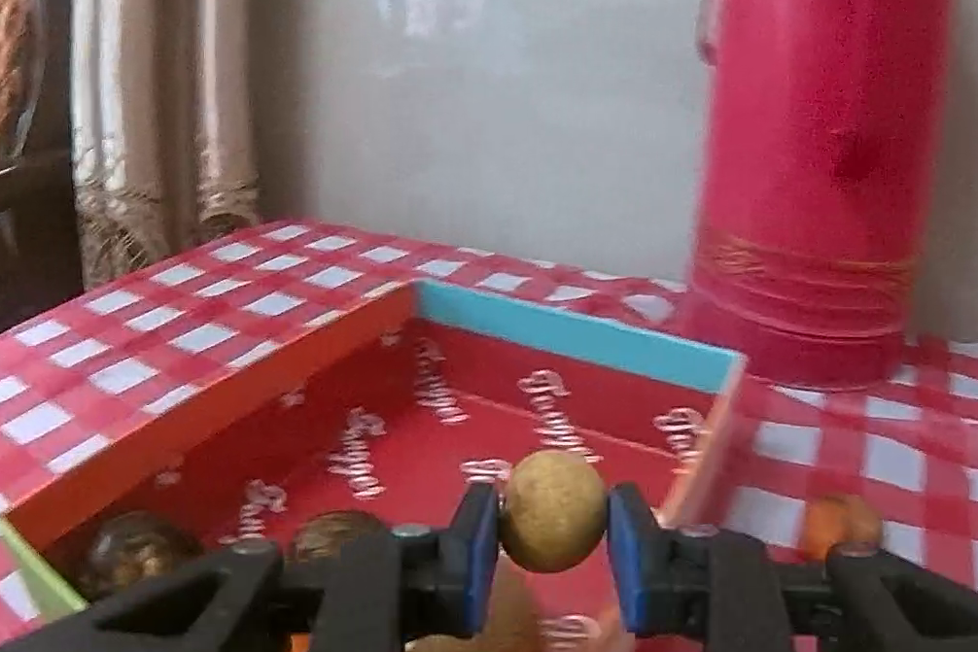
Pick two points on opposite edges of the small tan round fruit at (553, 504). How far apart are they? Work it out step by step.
Actual size ≈ 2.3 cm
Edge pixels: (552, 449), (555, 572)
Apparent size = √((555 − 552)² + (572 − 449)²) = 123 px
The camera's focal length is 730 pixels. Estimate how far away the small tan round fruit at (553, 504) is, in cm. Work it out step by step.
Distance = focal length × actual size / apparent size = 730 × 2.3 / 123 = 13.7 cm
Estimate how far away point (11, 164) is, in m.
0.604
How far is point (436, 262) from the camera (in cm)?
54.7
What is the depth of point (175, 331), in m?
0.408
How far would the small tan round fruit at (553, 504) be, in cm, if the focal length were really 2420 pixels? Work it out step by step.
Distance = focal length × actual size / apparent size = 2420 × 2.3 / 123 = 45.3 cm
